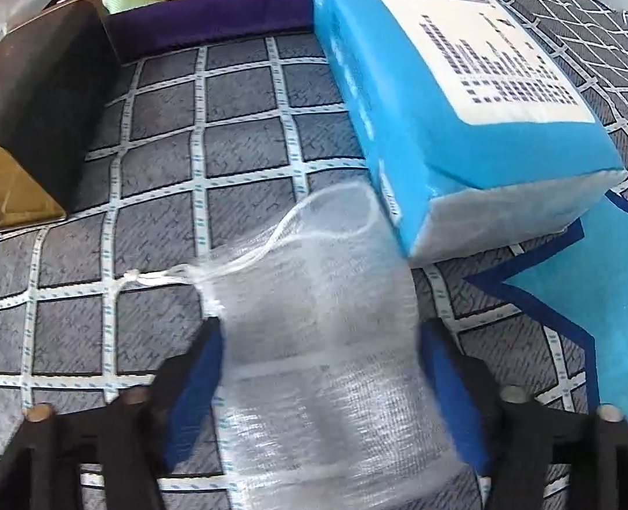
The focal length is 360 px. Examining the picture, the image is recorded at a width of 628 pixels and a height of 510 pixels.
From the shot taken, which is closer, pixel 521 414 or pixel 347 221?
pixel 521 414

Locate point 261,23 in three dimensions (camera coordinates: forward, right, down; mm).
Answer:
(179, -32, -137)

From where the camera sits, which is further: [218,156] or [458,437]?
[218,156]

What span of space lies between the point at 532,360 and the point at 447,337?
0.04 metres

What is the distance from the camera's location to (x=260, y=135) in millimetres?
157

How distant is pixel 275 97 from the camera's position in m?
0.17

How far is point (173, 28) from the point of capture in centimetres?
17.2

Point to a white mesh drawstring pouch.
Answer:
(324, 353)

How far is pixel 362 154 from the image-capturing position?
0.15 meters

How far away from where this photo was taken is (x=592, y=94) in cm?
16.7

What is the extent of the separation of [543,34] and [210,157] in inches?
10.43

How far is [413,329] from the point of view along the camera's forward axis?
11.9 cm

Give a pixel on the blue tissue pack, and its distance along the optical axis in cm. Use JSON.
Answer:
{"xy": [446, 86], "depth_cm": 9.3}

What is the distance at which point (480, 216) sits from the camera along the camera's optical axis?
9.5 centimetres

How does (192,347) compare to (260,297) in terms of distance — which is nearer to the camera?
(192,347)

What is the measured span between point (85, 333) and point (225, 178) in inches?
3.49

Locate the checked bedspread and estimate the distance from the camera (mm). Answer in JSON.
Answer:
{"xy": [226, 109], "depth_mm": 164}

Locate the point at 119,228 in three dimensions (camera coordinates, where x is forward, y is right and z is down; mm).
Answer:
(138, -84, -10)

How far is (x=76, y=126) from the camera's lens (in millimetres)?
142

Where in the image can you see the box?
(17,115)

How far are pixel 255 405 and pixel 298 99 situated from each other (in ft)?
0.46
